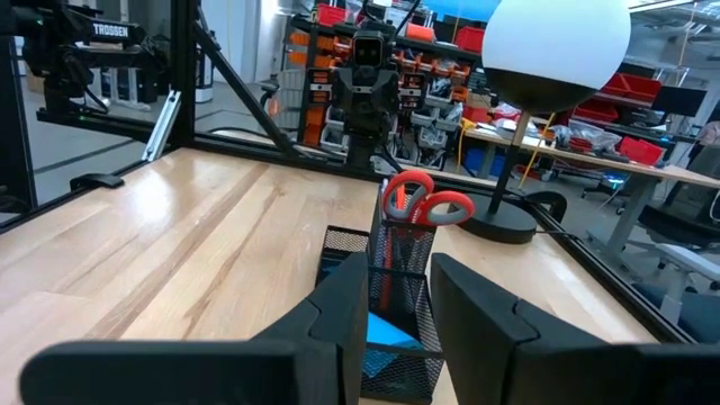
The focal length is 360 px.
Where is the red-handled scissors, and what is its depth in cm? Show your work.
Location: (423, 201)
Edges: (384, 191), (474, 208)
Apparent span = sqrt((474 - 384)**2 + (208 - 191)**2) = 92 px
Real span ~ 8.3 cm
Distance = focal length * real span / apparent span = 360 * 8.3 / 92 = 32.5 cm
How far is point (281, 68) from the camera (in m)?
3.100
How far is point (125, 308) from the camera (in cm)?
30.8
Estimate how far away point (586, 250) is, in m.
0.565
